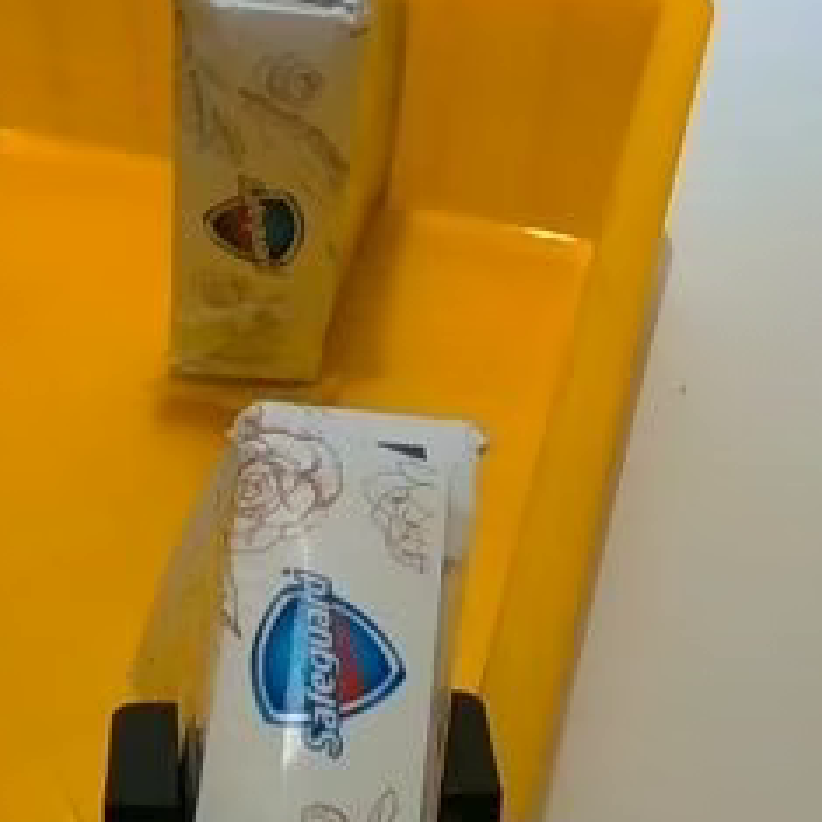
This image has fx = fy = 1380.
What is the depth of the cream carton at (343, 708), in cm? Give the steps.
Physical span ≈ 2.5 cm
Endpoints: (209, 697), (442, 717)
Span in the image = sqrt((442 - 209)^2 + (717 - 697)^2) = 234 px
Depth = focal length * physical span / span in the image = 1380 * 2.5 / 234 = 14.7 cm
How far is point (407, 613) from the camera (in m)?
0.15
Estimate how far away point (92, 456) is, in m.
0.30
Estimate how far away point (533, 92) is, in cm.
30.4
